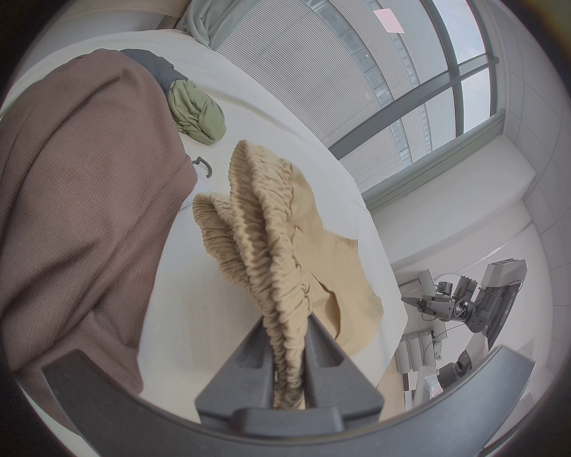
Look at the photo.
Tell which is farther away: the spot at (371,359) or the spot at (225,340). Reply in plain English.
The spot at (371,359) is further.
Estimate the camera's range to the spot at (415,249). (in cm) Reply in plain English.
The camera is 154.3 cm from the spot at (415,249).
Find the depth of the spot at (406,116). (in cm) Reply in plain English.
Depth: 99.6 cm.
Where along the depth axis is the spot at (322,106), counting from the camera? (in cm) Reply in plain English.
Around 104.0 cm.
Which lies at the greater depth: the spot at (183,206) or the spot at (202,355)? Reply in plain English.
The spot at (183,206) lies farther out.
How far do you reckon the spot at (371,359) is from the spot at (202,355)? (in cm) Reply in plain English.
Just about 39.6 cm.
How far apart, point to point, are the spot at (225,340) and the spot at (183,206)? (in cm) Reply in plain English.
Close to 14.1 cm.
